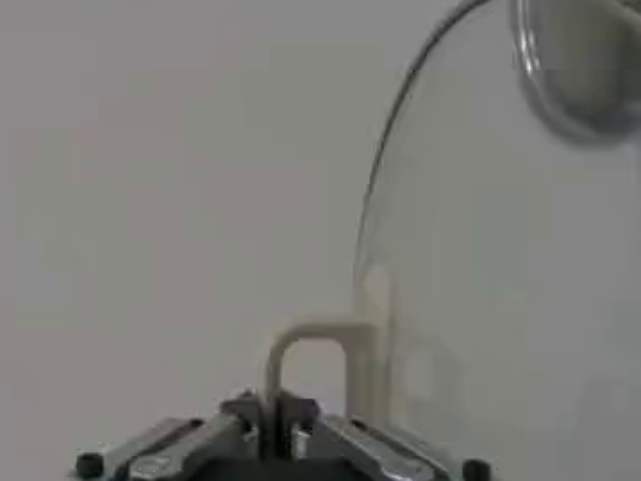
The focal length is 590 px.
camera to the surface at x=22, y=258 distance pls About 22.1 inches.
Tell me how far into the scene the surface at x=222, y=278 sits, measured from the camera. About 22.5 inches.
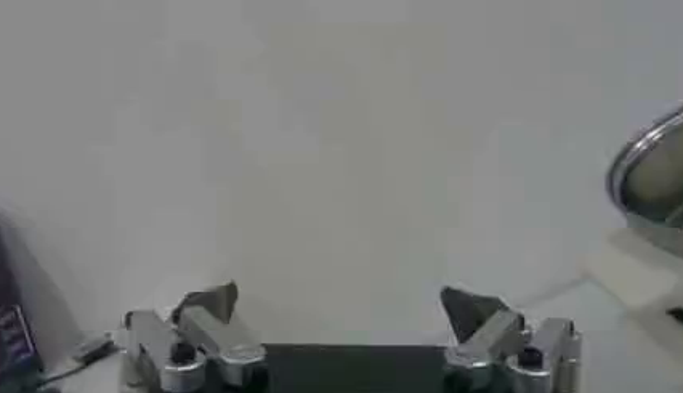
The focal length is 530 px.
camera to the surface at x=470, y=238 distance pls About 27.6 inches.
Tell me how far into the scene the surface at x=24, y=178 sits, measured from the camera. About 29.7 inches.
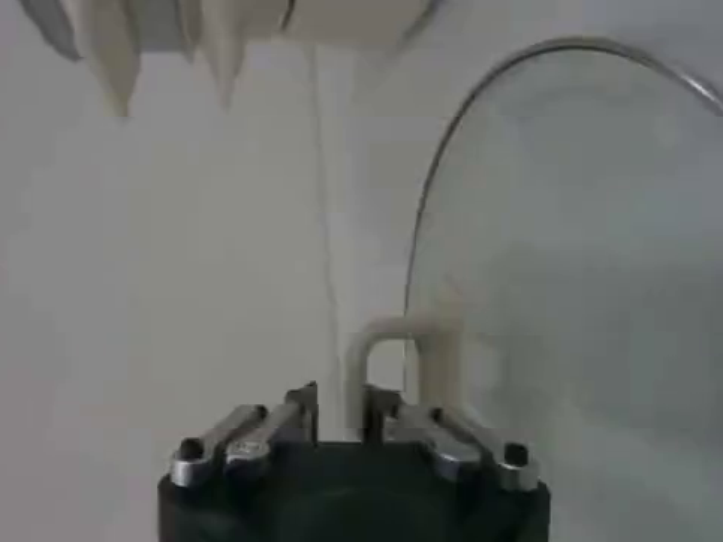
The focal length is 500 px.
camera to the surface at x=509, y=318 distance pls About 10.3 inches.
Tell me how far into the scene the surface at x=565, y=427 sits, measured from the camera. About 8.9 inches.
